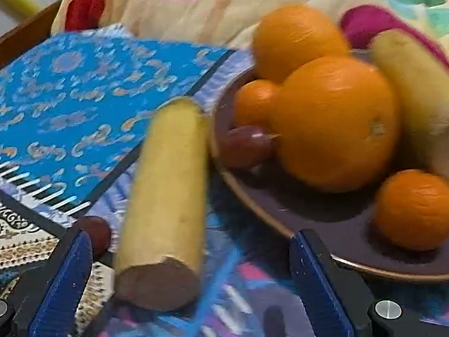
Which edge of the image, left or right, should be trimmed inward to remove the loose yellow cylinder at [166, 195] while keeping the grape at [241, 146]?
Left
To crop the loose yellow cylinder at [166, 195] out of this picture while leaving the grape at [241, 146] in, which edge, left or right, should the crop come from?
Left
